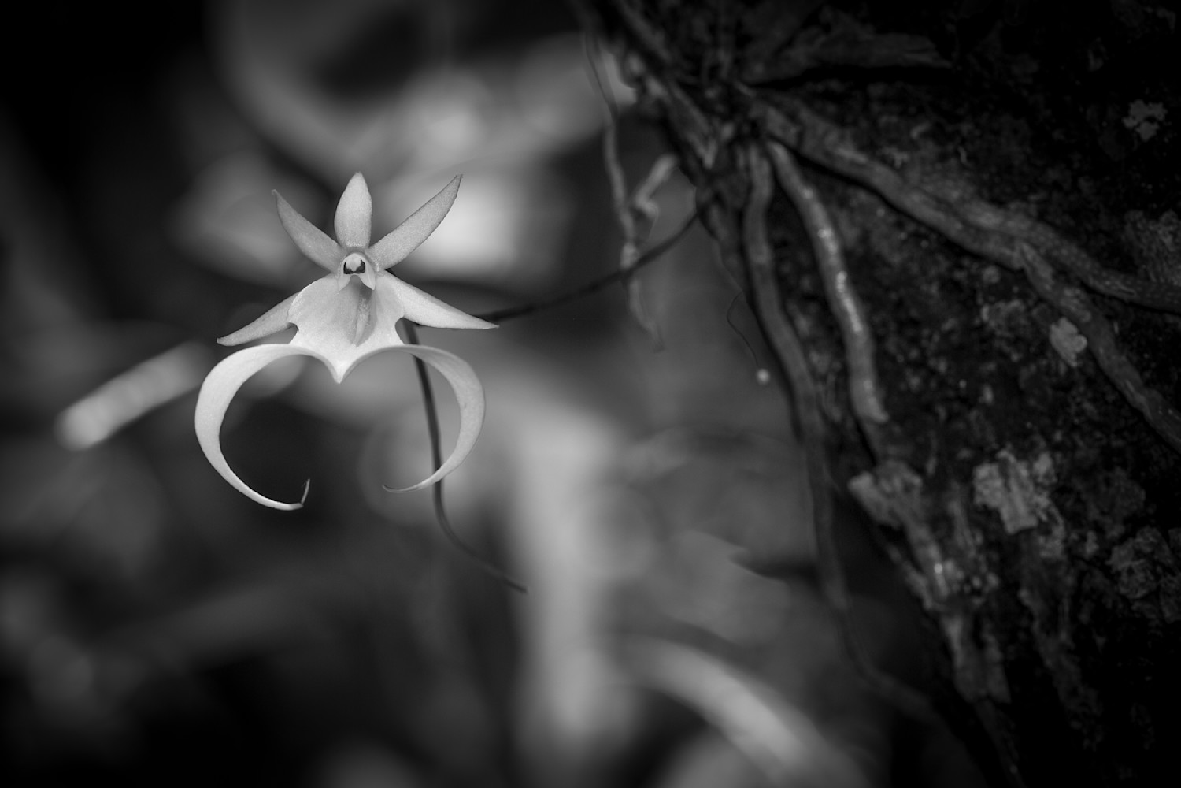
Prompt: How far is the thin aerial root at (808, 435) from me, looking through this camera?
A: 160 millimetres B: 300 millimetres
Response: B

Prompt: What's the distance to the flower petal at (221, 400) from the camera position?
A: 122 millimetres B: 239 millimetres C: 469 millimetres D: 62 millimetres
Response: B

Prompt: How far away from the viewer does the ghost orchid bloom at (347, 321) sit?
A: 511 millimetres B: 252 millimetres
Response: B

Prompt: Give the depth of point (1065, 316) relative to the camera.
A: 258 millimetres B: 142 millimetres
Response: A

